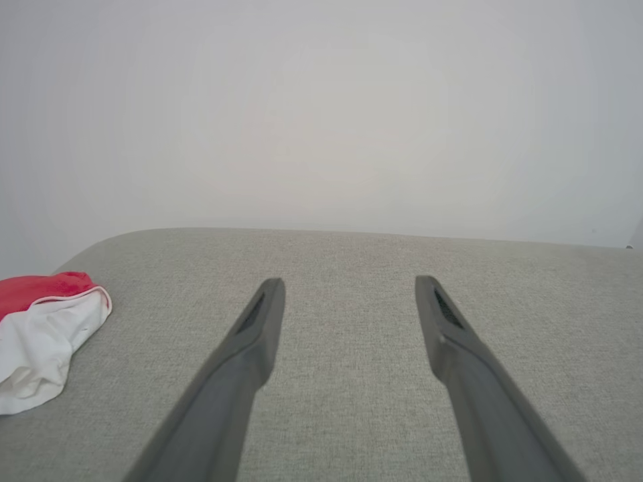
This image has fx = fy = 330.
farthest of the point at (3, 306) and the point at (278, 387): point at (3, 306)
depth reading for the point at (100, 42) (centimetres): 47.3
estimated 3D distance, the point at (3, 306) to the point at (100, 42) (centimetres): 38.2
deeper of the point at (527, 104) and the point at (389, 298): point at (527, 104)
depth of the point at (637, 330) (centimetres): 26.4
